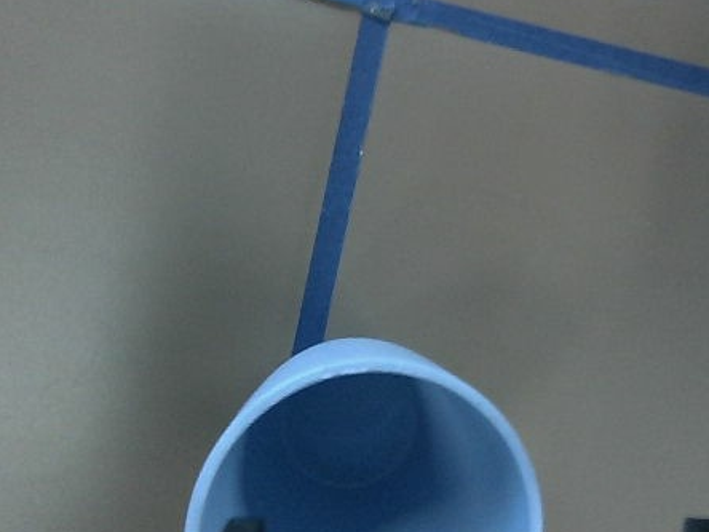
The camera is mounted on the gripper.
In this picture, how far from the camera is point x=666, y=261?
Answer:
Around 26.7 cm.
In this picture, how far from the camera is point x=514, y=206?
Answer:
Around 26.4 cm.
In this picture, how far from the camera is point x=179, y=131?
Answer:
Around 25.9 cm.
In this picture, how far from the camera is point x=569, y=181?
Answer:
Around 26.5 cm.
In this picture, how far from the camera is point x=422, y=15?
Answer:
Around 25.9 cm.
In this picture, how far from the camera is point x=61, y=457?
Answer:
Around 26.4 cm.
